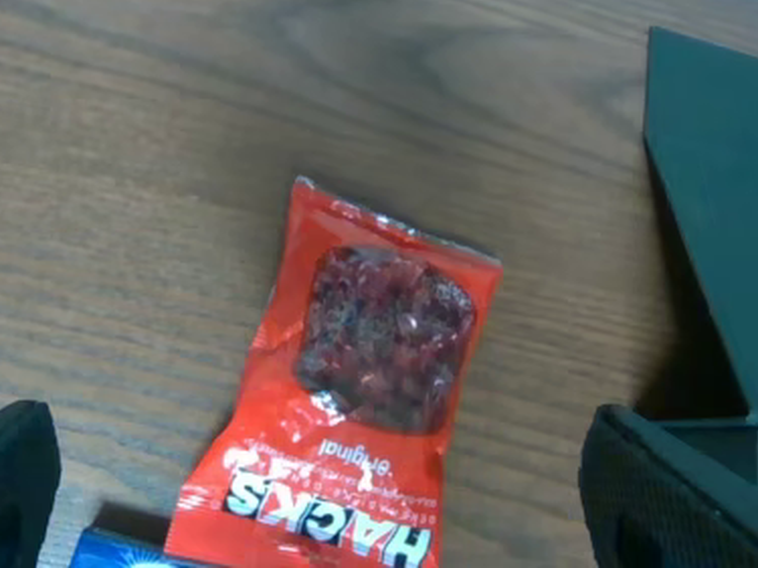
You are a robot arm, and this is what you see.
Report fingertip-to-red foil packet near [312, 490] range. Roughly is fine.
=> Approx. 8 inches.
